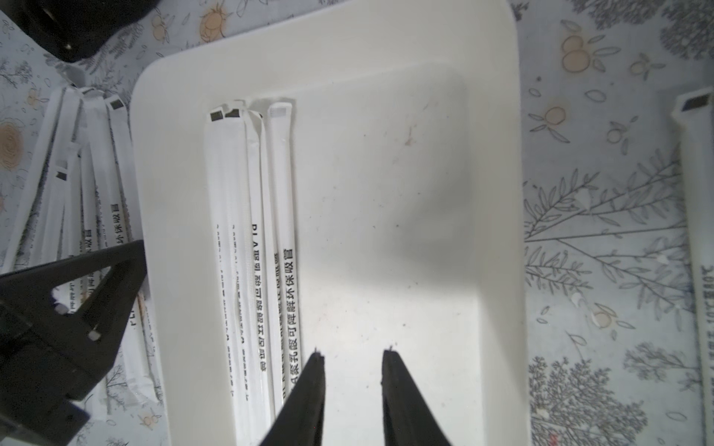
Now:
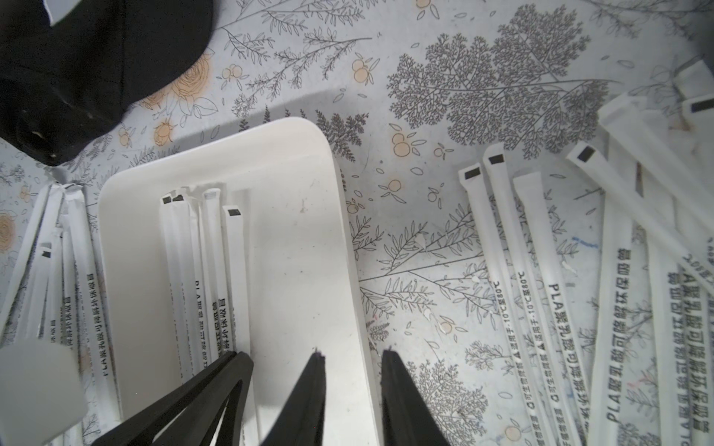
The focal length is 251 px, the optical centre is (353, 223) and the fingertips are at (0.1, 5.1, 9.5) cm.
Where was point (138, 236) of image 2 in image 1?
[180, 162]
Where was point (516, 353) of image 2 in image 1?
[713, 366]
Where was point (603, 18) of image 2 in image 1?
out of view
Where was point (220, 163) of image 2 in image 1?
[293, 66]
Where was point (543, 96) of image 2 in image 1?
out of view
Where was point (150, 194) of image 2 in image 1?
[194, 104]
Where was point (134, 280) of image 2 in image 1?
[174, 216]
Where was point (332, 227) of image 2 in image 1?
[451, 170]
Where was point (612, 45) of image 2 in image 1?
out of view
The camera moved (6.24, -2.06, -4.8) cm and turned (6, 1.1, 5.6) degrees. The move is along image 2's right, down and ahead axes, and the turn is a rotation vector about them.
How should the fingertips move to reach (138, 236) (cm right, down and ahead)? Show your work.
Match in image 1: (180, 162)
Lens distortion: small, but non-square pixels can throw off triangulation
Estimated depth ~ 20.5 cm
Right of the camera = (x - centre x) * depth / focal length = (138 - 353) * 20.5 / 251 = -17.6 cm
Down from the camera = (y - centre y) * depth / focal length = (236 - 223) * 20.5 / 251 = 1.1 cm
From the fingertips = (right, down, depth) - fingertips = (-17.6, 1.1, 20.5) - (0.1, 5.1, 9.5) = (-17.7, -4.0, 11.0) cm
Between the fingers? no
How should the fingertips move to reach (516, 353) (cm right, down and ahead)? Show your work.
Match in image 1: (713, 366)
Lens distortion: small
Corrected for the turn = (713, 366) rotated by (-6, -1.1, -5.6) degrees = (733, 360)
Disparity in x = 733 - 516 = 217 px
Pixels from centre = 733 - 353 = 380 px
Depth = (focal length * move right - pixels from centre * move ahead) / disparity = (251 * 6.24 - 380 * (-4.8)) / 217 = (1566.24 - (-1824)) / 217 = 3390.24 / 217 = 15.6 cm
Right of the camera ~ 10.2 cm
Down from the camera ~ 7.6 cm
From the fingertips = (right, down, depth) - fingertips = (10.2, 7.6, 15.6) - (0.1, 5.1, 9.5) = (10.1, 2.5, 6.1) cm
Between the fingers? no
